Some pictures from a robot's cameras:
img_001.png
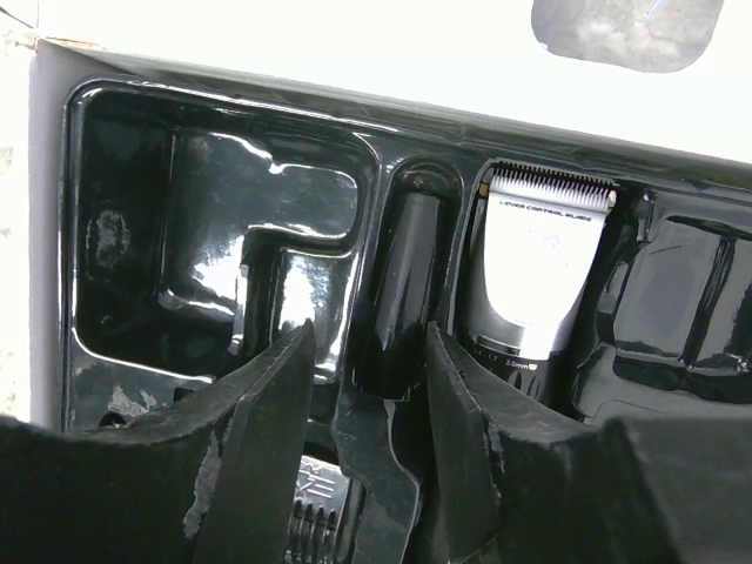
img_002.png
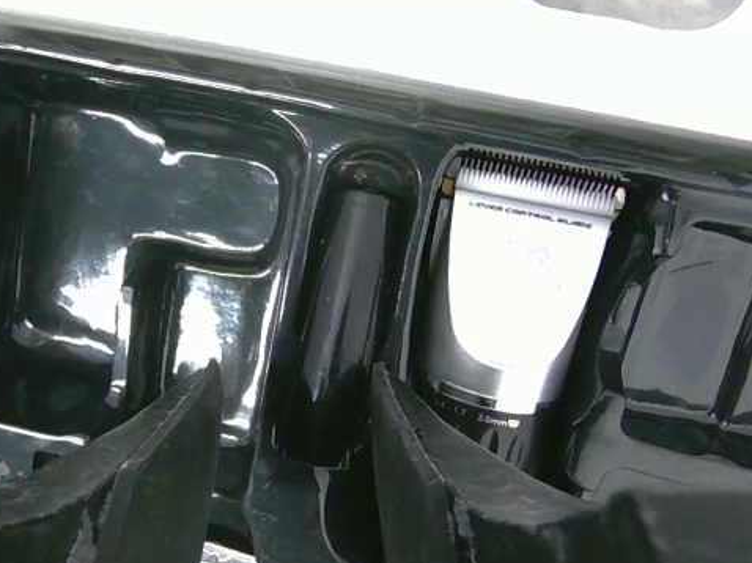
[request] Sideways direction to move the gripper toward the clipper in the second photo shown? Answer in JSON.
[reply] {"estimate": "right"}
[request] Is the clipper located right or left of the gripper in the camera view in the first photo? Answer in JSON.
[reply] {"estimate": "right"}
